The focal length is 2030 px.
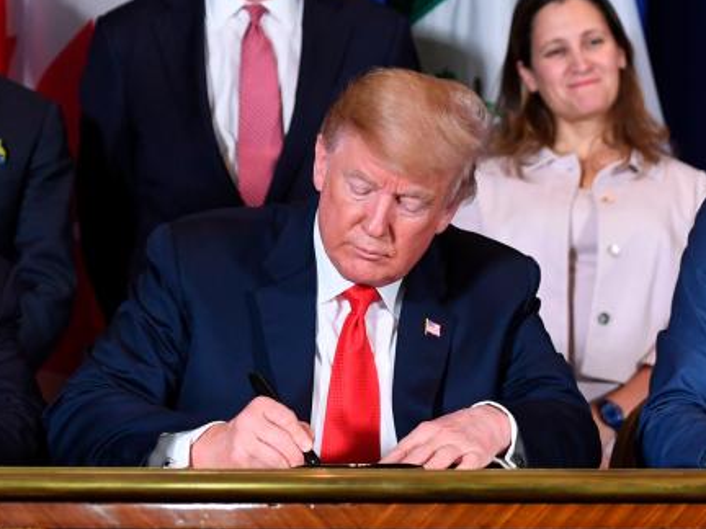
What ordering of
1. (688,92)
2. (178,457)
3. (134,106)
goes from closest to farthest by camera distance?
(178,457) → (134,106) → (688,92)

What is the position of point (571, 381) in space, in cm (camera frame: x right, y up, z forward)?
(35, -19, 323)

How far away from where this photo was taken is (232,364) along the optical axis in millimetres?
3135

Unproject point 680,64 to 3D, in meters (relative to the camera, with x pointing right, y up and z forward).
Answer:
(0.89, 0.55, 5.52)

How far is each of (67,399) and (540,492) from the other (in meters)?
0.95

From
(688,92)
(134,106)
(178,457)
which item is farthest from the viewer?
(688,92)

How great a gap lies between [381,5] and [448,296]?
1.50 m

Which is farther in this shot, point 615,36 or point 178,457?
point 615,36

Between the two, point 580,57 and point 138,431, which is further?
point 580,57

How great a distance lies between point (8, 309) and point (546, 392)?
2.90 feet

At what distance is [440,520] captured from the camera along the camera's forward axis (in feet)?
8.01

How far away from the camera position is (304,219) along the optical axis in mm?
3233

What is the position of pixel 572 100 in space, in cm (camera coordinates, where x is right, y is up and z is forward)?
(49, 37, 455)

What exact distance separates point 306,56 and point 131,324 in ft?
4.56

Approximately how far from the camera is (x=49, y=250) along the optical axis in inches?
160

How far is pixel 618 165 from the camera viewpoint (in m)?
4.50

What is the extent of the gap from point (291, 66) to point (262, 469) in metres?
2.21

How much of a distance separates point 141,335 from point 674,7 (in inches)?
109

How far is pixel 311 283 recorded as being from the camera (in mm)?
3159

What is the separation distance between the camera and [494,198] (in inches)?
176

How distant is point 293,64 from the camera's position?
4.53 metres

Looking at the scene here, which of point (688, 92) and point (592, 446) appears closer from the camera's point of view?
point (592, 446)

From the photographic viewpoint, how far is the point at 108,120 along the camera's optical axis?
4453 mm
